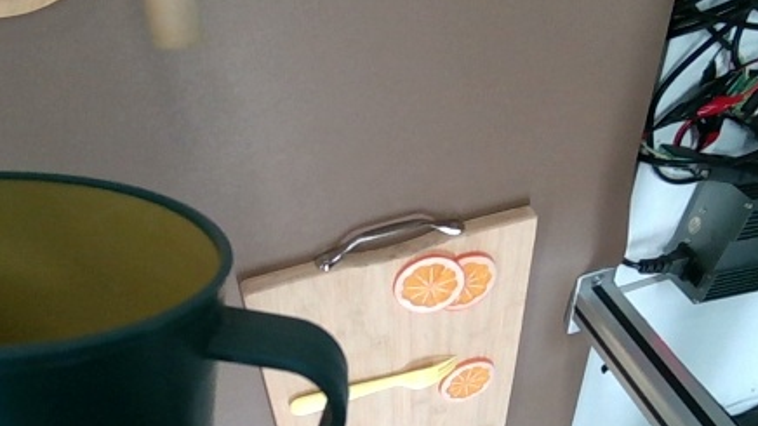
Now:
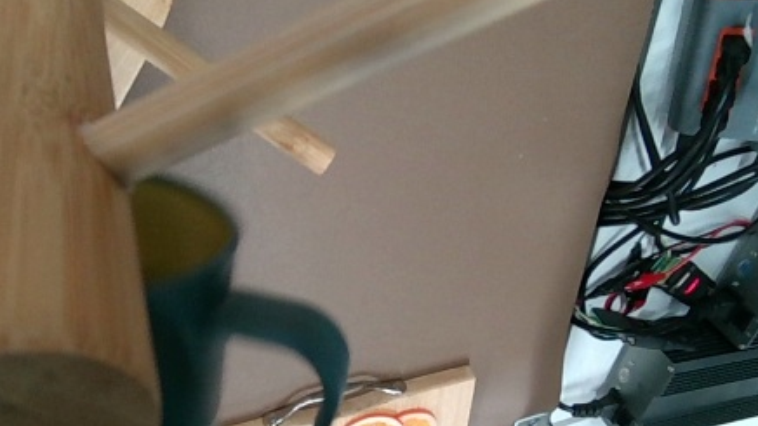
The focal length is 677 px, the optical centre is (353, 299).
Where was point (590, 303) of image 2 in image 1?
[658, 135]
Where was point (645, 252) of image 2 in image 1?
[720, 72]
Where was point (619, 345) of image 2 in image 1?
[690, 189]
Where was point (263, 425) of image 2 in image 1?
[316, 267]
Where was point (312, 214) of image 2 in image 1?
[361, 6]
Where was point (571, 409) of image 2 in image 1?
[637, 265]
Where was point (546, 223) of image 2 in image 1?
[613, 27]
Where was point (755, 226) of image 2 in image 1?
out of view
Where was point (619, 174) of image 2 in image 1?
out of view
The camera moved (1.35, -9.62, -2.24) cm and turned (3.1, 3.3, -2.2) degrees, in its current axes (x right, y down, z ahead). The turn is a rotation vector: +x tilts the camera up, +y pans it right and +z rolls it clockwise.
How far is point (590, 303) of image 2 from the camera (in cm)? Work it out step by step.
Same point in image 1: (658, 135)
Lens distortion: small
Without the rotation = (658, 135) rotated by (-3.1, -3.3, 2.2) degrees = (614, 187)
Disparity in y = 187 − 303 = -116 px
Pixels from centre = 187 − 299 = -112 px
Depth = (focal length × move down − pixels from centre × move ahead) / disparity = (677 × (-9.62) − (-112) × (-2.24)) / (-116) = (-6512.74 − 250.88) / (-116) = -6763.62 / (-116) = 58.3 cm
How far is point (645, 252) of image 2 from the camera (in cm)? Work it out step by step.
Same point in image 1: (720, 72)
Lens distortion: small
Without the rotation = (720, 72) rotated by (-3.1, -3.3, 2.2) degrees = (673, 131)
Disparity in y = 131 − 252 = -121 px
Pixels from centre = 131 − 299 = -168 px
Depth = (focal length × move down − pixels from centre × move ahead) / disparity = (677 × (-9.62) − (-168) × (-2.24)) / (-121) = (-6512.74 − 376.32) / (-121) = -6889.06 / (-121) = 56.9 cm
